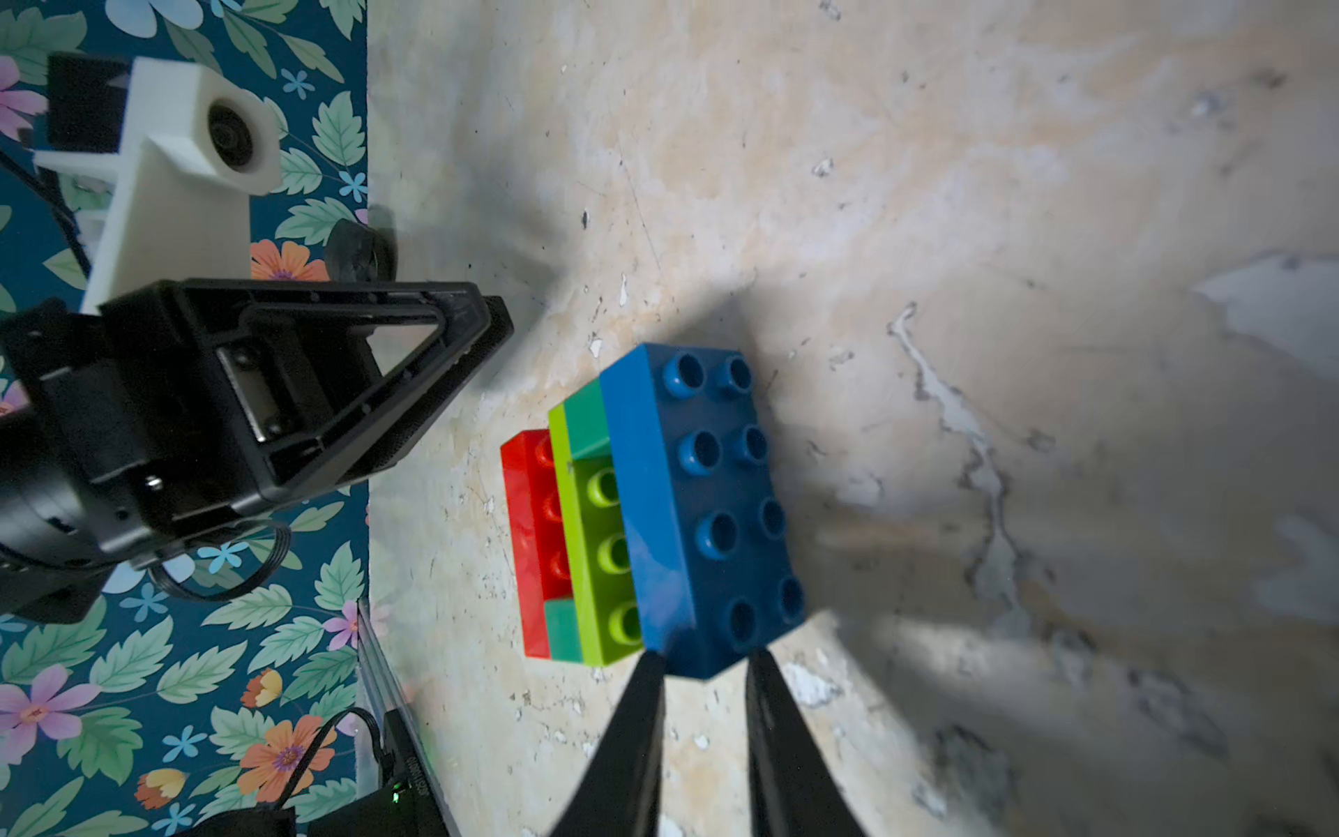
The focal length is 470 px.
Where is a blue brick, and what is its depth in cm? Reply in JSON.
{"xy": [704, 518], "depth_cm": 9.0}
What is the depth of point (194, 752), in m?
0.534
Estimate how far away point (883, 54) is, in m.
0.092
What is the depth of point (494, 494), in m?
0.247
